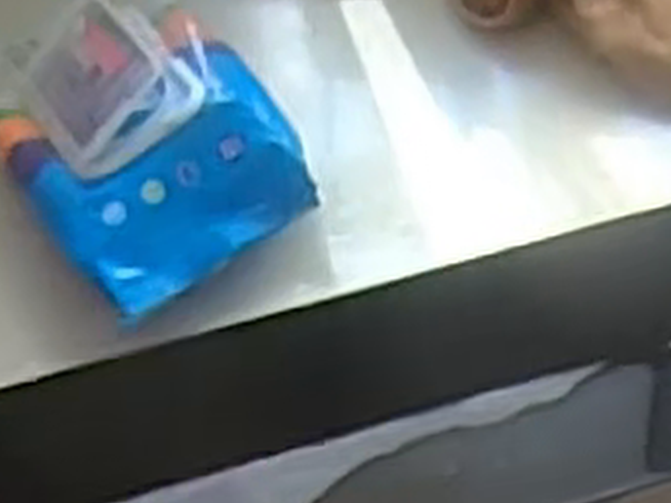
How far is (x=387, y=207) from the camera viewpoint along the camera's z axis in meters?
0.62

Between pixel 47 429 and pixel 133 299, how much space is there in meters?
0.18

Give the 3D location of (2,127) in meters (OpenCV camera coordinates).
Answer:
(-0.135, -0.051, 0.647)

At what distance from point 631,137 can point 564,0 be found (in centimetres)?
7.1

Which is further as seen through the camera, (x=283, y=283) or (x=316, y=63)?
(x=316, y=63)

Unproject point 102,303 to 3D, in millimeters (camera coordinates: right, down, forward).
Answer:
(-90, 21, 606)

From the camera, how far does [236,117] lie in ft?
2.02

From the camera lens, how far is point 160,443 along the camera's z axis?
29.09 inches

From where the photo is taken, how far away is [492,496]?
0.54 metres

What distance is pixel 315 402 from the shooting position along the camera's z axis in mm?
729

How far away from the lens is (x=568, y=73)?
2.152ft

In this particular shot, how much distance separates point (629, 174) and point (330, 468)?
178 millimetres

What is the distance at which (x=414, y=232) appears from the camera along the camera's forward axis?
61.3 centimetres

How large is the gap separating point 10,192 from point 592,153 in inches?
9.50

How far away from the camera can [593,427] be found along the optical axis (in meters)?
0.55

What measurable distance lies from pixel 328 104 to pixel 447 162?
0.202 ft

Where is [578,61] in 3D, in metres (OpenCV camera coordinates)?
(0.107, -0.084, 0.653)

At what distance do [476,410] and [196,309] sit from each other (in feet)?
0.39

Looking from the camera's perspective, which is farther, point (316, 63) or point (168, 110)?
point (316, 63)

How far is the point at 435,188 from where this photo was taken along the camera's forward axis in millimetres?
625
